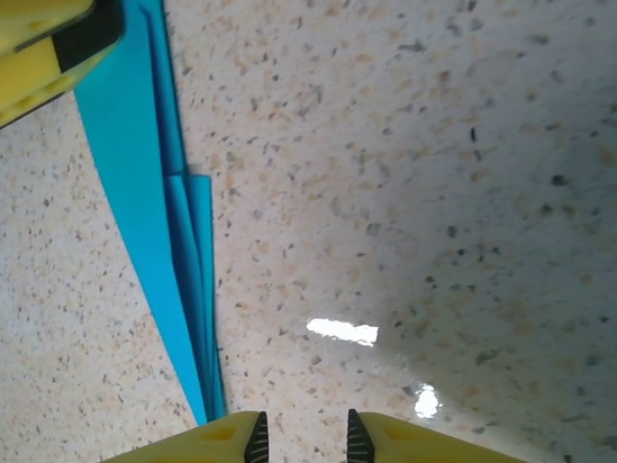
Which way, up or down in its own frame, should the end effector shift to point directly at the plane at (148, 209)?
up
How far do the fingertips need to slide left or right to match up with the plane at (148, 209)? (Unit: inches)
left 2.0 in
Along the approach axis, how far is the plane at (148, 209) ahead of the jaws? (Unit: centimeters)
6.8 cm
